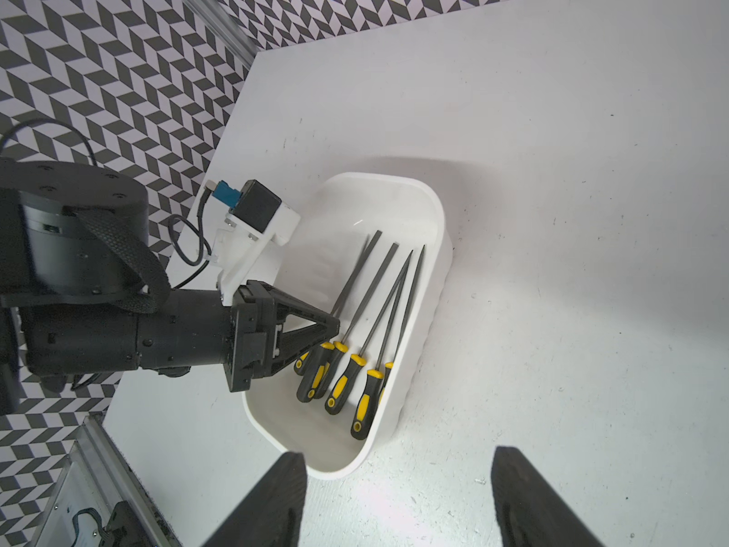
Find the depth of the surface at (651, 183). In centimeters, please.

23.9 cm

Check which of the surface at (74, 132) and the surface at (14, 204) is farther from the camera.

the surface at (74, 132)

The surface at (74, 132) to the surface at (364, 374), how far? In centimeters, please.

58.1 cm

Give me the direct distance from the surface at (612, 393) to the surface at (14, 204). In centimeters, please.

36.4 cm

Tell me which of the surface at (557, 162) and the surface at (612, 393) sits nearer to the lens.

the surface at (612, 393)

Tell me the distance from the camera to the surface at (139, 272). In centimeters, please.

17.3 cm

